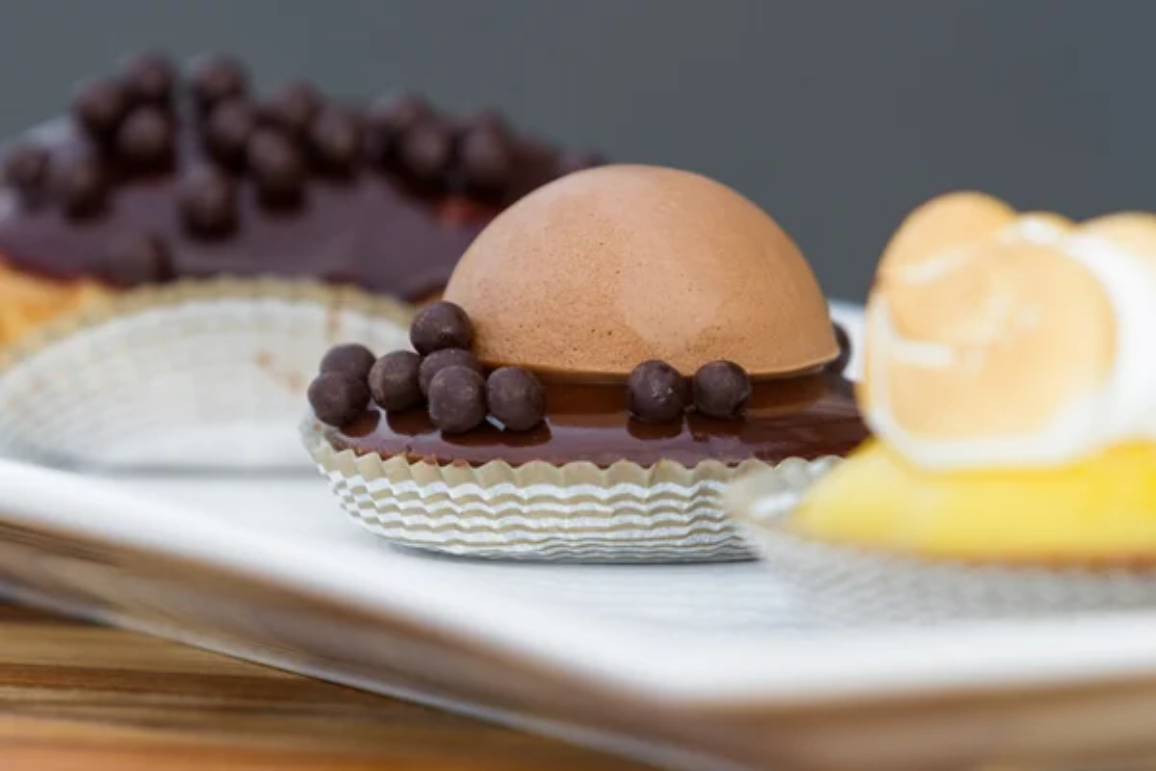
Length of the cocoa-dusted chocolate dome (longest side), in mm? 46 millimeters
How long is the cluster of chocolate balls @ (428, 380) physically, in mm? 28 millimeters
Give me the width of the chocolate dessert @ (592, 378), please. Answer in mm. 66 millimeters
